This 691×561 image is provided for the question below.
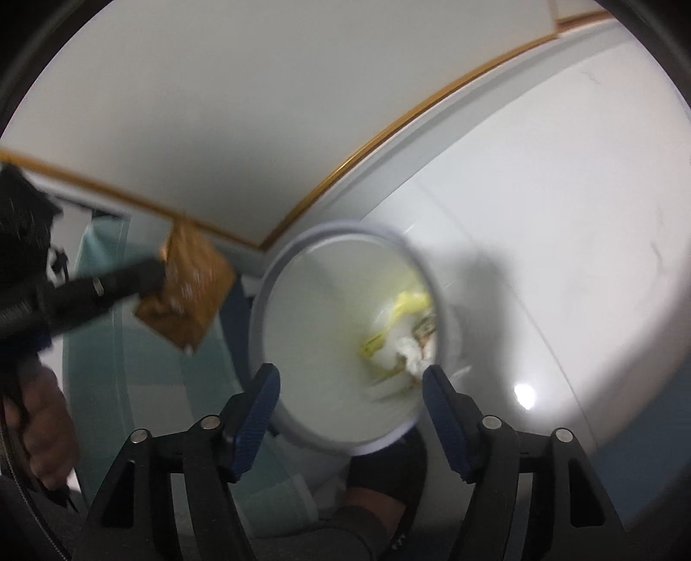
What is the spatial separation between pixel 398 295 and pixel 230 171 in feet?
0.966

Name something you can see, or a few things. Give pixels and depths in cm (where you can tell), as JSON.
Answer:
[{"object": "brown wrapper", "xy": [190, 297]}, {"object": "bin", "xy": [264, 310], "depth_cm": 27.4}]

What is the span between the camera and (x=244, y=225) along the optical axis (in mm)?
387

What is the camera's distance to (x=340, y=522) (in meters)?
0.232

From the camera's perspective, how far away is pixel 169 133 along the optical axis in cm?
20.5

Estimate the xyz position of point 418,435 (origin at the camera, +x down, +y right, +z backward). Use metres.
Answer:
(0.213, 0.103, -0.363)

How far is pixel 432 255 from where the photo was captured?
41.3 centimetres

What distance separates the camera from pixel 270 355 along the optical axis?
27.9 cm

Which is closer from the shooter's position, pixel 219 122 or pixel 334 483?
pixel 219 122

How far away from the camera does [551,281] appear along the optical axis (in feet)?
0.971

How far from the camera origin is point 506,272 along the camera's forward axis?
340mm

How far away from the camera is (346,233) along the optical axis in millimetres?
220

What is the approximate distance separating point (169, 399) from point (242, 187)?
289 millimetres

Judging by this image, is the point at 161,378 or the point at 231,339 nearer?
the point at 161,378

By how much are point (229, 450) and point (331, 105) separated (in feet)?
1.197

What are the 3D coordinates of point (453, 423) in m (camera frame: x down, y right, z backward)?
(0.040, 0.032, -0.074)

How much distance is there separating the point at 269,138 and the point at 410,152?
0.794ft

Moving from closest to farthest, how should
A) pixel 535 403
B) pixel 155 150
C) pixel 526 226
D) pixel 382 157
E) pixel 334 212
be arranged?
pixel 155 150 < pixel 535 403 < pixel 526 226 < pixel 382 157 < pixel 334 212
